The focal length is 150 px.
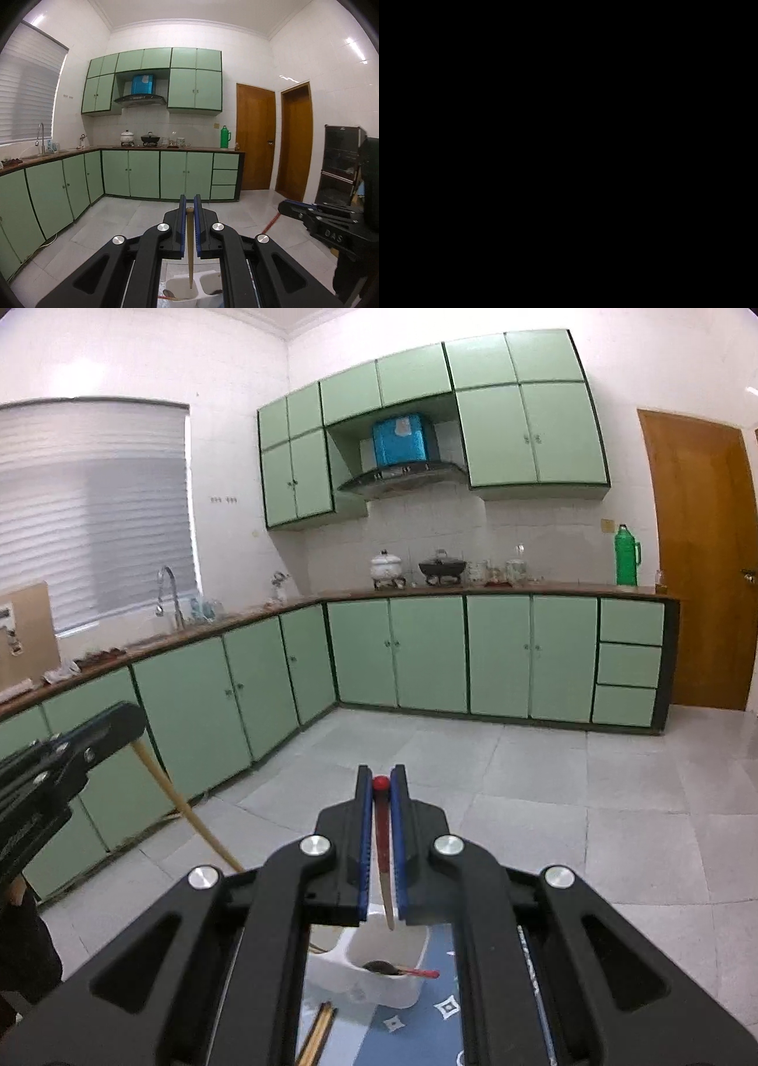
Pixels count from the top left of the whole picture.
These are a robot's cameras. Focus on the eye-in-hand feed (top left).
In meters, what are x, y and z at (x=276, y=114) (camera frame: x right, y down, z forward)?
(1.764, -0.953, 2.457)

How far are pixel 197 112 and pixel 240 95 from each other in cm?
93.5

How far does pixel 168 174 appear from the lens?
2008 millimetres

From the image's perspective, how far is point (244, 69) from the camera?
2279 mm

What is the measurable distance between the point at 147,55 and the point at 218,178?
2220 millimetres

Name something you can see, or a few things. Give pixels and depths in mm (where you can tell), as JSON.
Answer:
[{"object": "wooden chopstick", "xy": [190, 246]}, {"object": "dark cabinet", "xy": [339, 166]}, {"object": "white two-cup utensil holder", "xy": [198, 282], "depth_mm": 252}]

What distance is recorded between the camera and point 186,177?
6.634ft

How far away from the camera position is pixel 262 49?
219.3cm

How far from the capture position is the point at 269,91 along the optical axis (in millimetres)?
2371

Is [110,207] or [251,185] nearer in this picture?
[110,207]

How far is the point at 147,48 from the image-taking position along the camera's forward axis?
1.752 metres

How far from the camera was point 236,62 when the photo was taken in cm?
225.0

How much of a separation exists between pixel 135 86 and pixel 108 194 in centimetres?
182.6

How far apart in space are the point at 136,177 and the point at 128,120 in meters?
1.078

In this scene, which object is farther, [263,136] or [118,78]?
[263,136]

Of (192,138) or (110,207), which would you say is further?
(192,138)

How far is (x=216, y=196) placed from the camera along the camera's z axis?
2088 millimetres

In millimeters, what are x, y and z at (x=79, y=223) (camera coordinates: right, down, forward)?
(-1260, 715, 1192)
